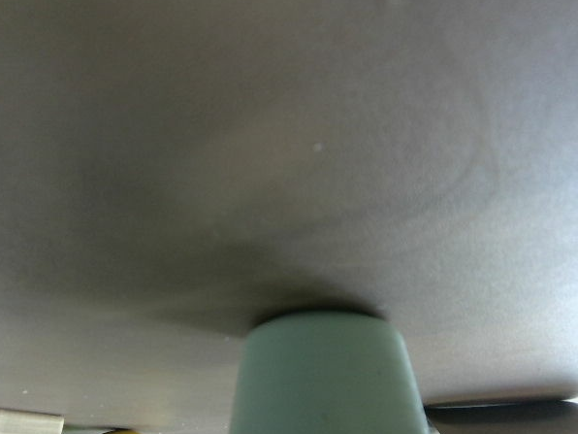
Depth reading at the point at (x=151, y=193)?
84 mm.
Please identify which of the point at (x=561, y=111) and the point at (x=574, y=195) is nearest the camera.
The point at (x=561, y=111).
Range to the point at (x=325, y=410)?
123 mm.
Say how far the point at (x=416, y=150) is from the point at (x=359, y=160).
10 mm.
